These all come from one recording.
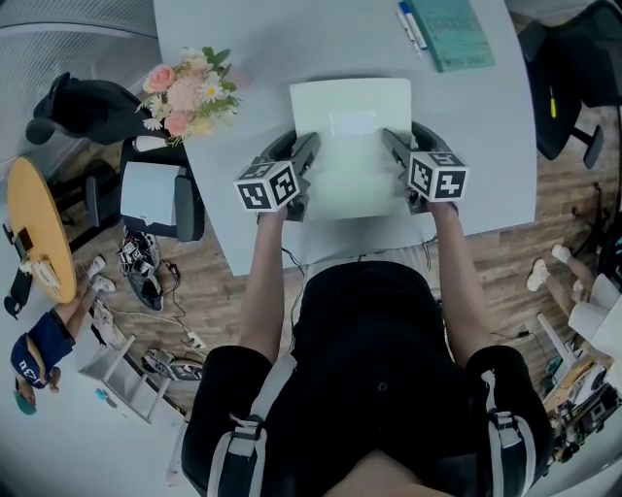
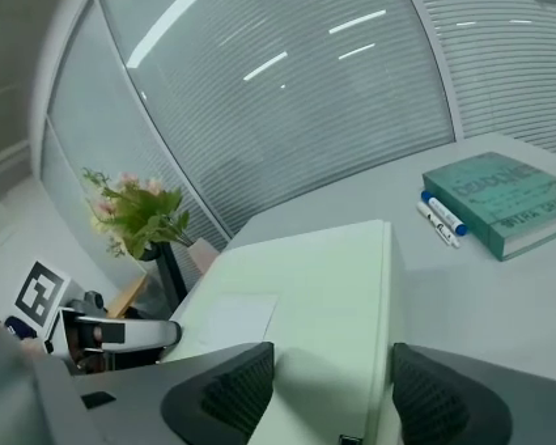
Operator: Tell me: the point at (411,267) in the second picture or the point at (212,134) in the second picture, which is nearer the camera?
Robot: point at (411,267) in the second picture
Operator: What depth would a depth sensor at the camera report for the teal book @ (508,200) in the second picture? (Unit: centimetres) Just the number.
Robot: 15.0
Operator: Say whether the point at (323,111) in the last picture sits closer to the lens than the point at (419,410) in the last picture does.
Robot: No
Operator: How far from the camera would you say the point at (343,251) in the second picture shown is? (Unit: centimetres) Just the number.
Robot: 12.6
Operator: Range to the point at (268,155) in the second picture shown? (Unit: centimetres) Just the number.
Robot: 80.3
